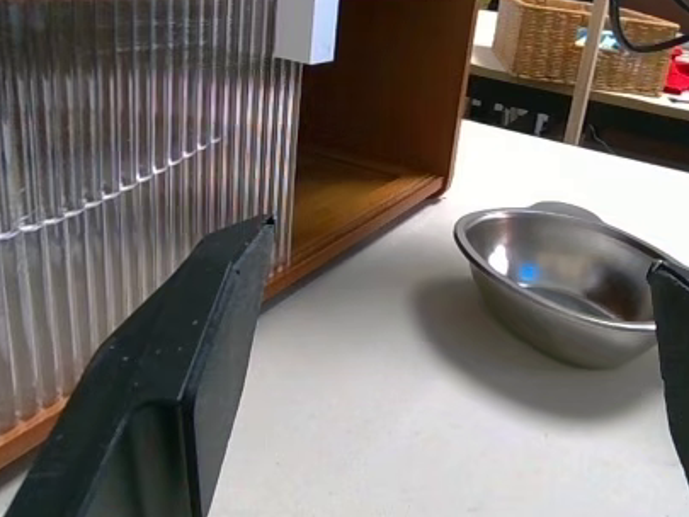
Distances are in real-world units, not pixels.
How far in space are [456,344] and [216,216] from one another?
0.141 meters

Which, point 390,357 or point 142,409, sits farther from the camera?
point 390,357

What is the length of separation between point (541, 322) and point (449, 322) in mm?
57

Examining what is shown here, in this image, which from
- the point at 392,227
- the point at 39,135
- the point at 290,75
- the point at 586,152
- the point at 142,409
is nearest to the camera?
the point at 142,409

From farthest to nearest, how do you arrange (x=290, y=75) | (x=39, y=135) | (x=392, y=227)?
1. (x=392, y=227)
2. (x=290, y=75)
3. (x=39, y=135)

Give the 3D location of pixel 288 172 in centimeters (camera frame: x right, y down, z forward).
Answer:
(-2.6, -4.1, 32.4)

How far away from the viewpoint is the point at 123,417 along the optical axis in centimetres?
7.0

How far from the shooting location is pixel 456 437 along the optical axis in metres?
0.285

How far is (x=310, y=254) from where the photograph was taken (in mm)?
373

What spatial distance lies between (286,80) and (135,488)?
0.810 feet

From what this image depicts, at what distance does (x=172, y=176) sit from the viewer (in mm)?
256

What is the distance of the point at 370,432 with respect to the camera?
0.943ft

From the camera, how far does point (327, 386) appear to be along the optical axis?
0.314 metres

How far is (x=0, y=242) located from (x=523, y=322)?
232 millimetres

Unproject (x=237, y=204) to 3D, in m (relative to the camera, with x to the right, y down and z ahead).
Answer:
(-0.045, -0.023, 0.294)

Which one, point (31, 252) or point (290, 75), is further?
point (290, 75)

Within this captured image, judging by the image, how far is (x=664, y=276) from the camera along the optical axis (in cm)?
9.9

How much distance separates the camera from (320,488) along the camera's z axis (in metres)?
0.258

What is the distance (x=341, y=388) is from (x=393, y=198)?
0.575ft

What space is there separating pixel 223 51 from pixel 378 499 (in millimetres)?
178

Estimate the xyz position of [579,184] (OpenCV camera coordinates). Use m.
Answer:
(0.216, -0.068, 0.597)

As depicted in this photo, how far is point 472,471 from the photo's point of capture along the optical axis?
26.8 cm

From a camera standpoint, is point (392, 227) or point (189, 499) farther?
point (392, 227)
